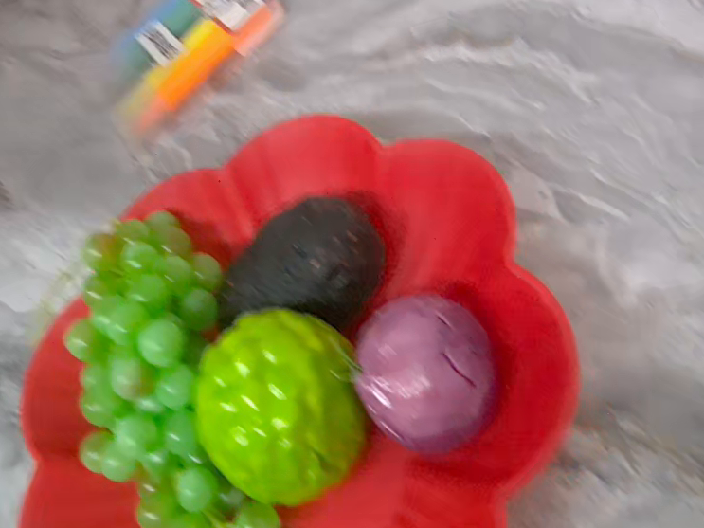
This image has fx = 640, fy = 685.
**If I crop a thin strip at a time from the left side, which of the purple fruit at pixel (423,344) or the avocado stays in the picture longer?**
the purple fruit

**If x-coordinates increased from the right edge toward the left edge, would the purple fruit at pixel (423,344) have a higher x-coordinate than the avocado?**
no

